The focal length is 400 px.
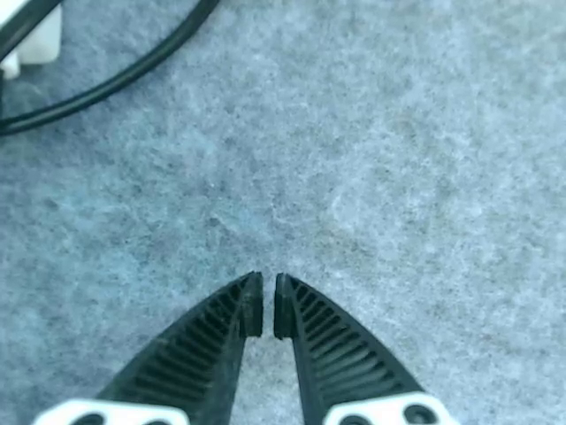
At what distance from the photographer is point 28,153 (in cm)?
12.4

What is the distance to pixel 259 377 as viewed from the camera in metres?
0.131

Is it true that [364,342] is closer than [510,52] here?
Yes

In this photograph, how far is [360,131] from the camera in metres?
0.136

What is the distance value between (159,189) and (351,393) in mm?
85

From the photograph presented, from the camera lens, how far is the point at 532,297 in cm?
14.3

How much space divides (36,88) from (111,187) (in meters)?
0.038

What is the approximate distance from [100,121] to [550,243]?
15.9 cm

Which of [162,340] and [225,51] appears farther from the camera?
[225,51]

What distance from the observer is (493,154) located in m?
0.141

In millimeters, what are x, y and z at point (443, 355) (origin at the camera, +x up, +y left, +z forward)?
(-49, -53, 139)

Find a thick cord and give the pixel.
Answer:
(107, 84)

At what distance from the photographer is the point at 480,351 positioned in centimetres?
14.1

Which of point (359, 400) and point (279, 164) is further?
point (279, 164)

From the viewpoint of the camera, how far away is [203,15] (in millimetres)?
131

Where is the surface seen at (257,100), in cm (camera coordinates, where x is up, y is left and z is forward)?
(3.7, 1.1, 13.3)

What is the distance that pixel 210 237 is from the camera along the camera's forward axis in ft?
0.429

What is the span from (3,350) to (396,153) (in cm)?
14.0
